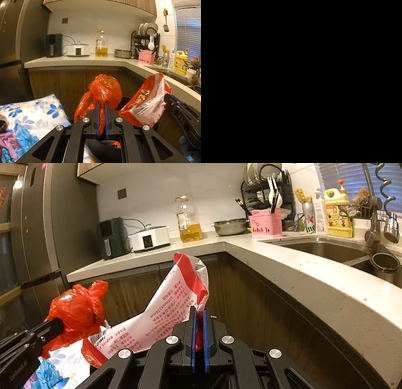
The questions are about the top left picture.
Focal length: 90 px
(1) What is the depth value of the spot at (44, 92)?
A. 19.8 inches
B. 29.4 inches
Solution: B.
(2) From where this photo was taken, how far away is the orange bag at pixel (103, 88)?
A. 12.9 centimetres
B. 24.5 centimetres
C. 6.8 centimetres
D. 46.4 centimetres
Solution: A.
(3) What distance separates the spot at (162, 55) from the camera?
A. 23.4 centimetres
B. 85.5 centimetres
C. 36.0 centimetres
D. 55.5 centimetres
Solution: B.
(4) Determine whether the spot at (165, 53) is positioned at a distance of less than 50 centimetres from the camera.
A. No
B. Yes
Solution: A.
